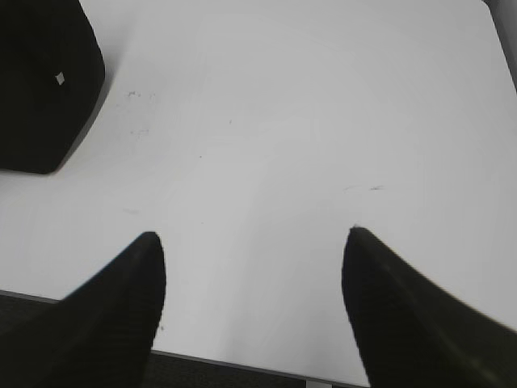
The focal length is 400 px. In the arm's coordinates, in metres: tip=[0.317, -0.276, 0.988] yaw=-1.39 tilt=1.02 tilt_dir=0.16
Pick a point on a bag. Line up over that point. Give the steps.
Bag: pixel (52, 72)
Where the gripper would land: (244, 374)
Offset right in the picture ~ -0.167 m
Offset up in the picture ~ 0.227 m
Picture right, in the arm's axes = (cos(yaw), sin(yaw)) = (cos(-1.39), sin(-1.39)) = (0.180, -0.984)
Picture up, in the arm's axes = (-sin(yaw), cos(yaw)) = (0.984, 0.180)
Move = offset right * picture right + offset up * picture up = -0.167 * (0.180, -0.984) + 0.227 * (0.984, 0.180) = (0.193, 0.205) m
Goal = tip + move = (0.317, -0.276) + (0.193, 0.205) = (0.510, -0.071) m
Distance to move = sqrt(0.193**2 + 0.205**2) = 0.282 m
Lined up to begin with (within 0.02 m)? 0.282 >= 0.02, so no
